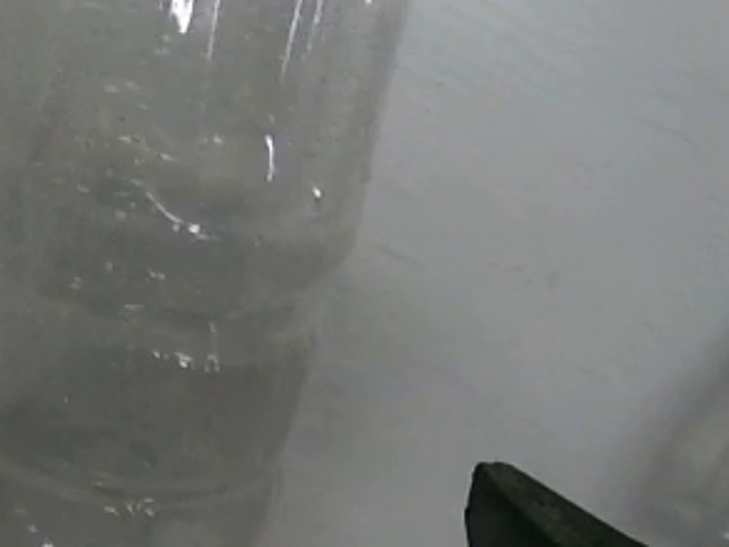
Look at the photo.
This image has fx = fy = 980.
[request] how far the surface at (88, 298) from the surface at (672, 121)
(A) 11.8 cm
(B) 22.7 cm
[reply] A
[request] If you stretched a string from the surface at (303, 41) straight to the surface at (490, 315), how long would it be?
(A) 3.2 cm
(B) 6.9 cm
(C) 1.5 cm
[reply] B
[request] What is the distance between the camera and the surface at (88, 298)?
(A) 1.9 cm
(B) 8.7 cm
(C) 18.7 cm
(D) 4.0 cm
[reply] C
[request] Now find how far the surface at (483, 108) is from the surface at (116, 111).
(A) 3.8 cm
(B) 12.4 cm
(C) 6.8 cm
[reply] C
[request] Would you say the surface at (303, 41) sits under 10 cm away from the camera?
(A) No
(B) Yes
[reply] A
